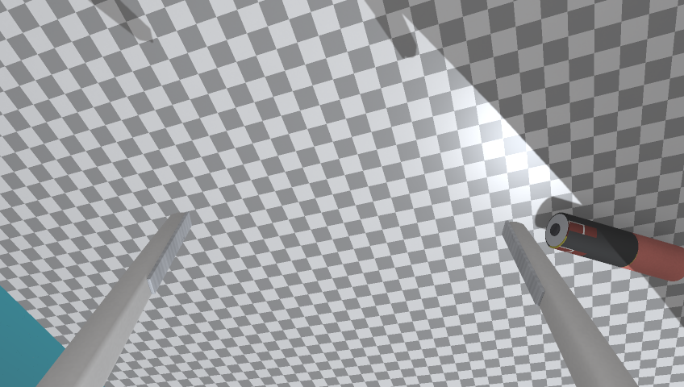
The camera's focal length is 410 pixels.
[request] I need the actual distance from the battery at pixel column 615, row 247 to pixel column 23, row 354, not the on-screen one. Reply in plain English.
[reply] About 1944 mm apart.
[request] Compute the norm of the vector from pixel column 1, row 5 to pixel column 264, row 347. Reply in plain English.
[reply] Close to 235 mm.
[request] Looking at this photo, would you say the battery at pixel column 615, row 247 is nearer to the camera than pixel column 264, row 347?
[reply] yes
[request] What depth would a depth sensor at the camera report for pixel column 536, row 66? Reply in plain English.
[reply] Roughly 170 mm from the viewpoint.
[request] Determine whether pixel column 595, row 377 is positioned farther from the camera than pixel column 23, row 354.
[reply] no
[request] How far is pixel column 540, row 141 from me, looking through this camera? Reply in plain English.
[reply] Around 188 mm.
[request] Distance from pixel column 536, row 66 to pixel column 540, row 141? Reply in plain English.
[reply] approx 35 mm
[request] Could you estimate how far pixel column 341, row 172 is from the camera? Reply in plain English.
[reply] 205 mm or so.
